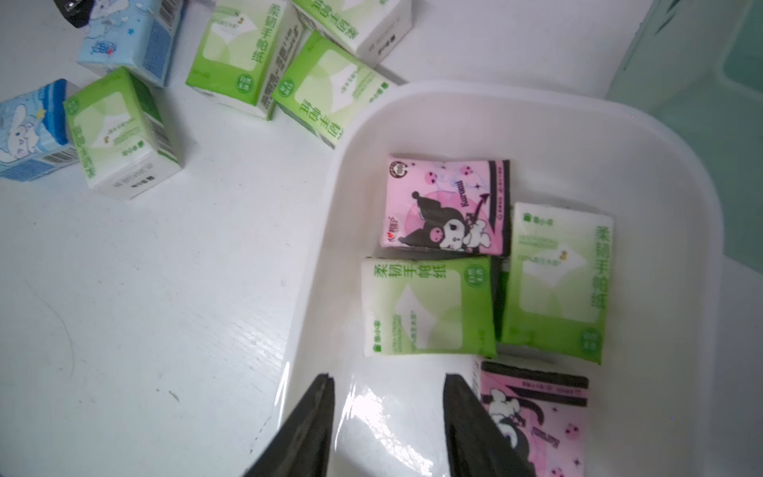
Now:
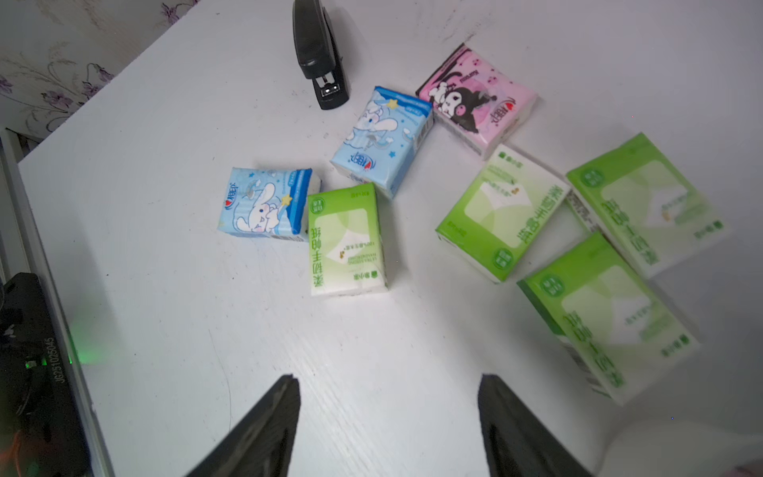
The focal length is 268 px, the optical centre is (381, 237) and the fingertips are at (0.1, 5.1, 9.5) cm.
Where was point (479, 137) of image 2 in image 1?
out of view
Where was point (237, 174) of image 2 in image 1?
out of view
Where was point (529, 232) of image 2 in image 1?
[261, 52]
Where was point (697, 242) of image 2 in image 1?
[383, 7]
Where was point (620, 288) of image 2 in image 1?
[333, 66]
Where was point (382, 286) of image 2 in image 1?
[159, 156]
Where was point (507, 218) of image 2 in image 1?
[239, 46]
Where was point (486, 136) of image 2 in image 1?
out of view
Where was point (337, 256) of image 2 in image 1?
[102, 142]
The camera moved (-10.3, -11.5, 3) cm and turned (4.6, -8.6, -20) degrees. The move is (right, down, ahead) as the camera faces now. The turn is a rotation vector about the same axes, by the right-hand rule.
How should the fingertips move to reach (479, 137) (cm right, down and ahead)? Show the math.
Match in image 1: out of view, so can't triangulate
Depth ≈ 19.1 cm
Right of the camera ≈ 7.0 cm
Down from the camera ≈ -6.6 cm
From the fingertips = (right, down, depth) - fingertips = (7.0, -6.6, 19.1) - (0.1, 5.1, 9.5) = (6.9, -11.7, 9.6) cm
Is that point where the fingertips would close? no
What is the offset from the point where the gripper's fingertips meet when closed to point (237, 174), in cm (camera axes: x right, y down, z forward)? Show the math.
Match in image 1: out of view, so can't triangulate
Depth ≈ 22.3 cm
Right of the camera ≈ -12.1 cm
Down from the camera ≈ -4.9 cm
From the fingertips = (right, down, depth) - fingertips = (-12.1, -4.9, 22.3) - (0.1, 5.1, 9.5) = (-12.2, -10.0, 12.8) cm
Is that point where the fingertips would close? no
